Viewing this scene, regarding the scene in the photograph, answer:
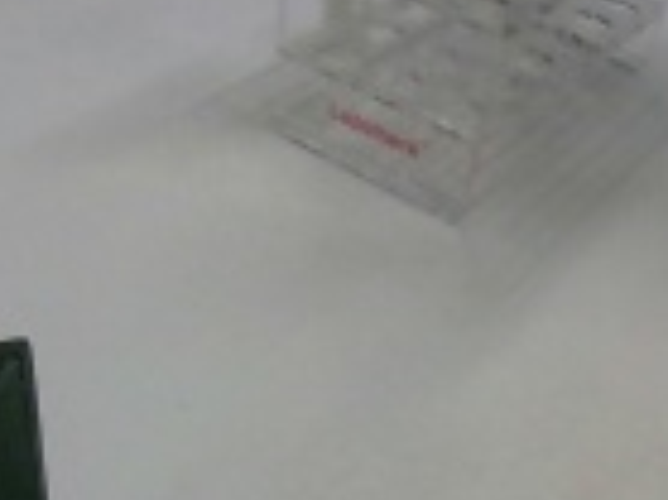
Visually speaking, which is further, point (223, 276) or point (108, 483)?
point (223, 276)

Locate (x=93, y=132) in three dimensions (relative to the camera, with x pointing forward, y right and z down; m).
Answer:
(0.369, -0.080, -0.039)

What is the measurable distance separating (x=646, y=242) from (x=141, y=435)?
18.5cm

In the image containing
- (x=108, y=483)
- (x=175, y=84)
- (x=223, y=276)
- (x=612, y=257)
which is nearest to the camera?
(x=108, y=483)

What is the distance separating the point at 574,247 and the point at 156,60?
17.5 centimetres

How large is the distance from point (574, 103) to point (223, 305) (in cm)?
18.8

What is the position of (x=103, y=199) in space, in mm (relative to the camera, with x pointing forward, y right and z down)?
(340, -71, -15)

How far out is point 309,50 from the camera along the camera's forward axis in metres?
0.360

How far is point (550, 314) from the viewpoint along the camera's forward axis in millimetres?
318

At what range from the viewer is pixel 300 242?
0.333m

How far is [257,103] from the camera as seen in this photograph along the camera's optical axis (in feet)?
1.295

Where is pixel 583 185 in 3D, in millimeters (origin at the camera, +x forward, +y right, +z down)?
(377, 91, -23)

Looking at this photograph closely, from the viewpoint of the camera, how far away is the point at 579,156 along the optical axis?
392 millimetres

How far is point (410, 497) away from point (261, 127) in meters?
0.170

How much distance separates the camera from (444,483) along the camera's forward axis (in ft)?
0.857

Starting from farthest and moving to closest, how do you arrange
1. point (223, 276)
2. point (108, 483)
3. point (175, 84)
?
point (175, 84)
point (223, 276)
point (108, 483)

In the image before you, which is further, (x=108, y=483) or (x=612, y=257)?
(x=612, y=257)

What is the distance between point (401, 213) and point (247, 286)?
0.064 m

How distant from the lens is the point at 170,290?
30.9 cm

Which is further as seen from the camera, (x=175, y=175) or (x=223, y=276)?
(x=175, y=175)

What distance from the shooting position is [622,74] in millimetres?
447

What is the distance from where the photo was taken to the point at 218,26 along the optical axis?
1.440ft

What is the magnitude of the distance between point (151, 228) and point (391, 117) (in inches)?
3.51
